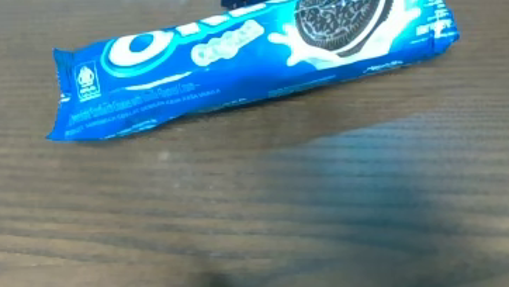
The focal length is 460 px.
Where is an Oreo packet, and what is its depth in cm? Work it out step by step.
Pixel: (290, 44)
Edge pixels: (61, 99), (447, 9)
Span in the image = √((447 − 61)² + (99 − 9)²) = 396 px
True span ≈ 17.0 cm
Distance = focal length × true span / span in the image = 460 × 17.0 / 396 = 19.7 cm
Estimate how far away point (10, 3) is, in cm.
27.3
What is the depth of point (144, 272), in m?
0.19
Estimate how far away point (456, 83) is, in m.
0.22
